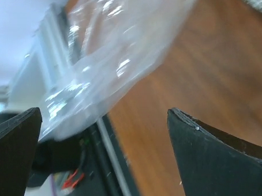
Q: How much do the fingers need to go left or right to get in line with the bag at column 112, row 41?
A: 1.2 centimeters to the right
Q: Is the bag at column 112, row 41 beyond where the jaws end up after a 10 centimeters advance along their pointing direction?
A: Yes
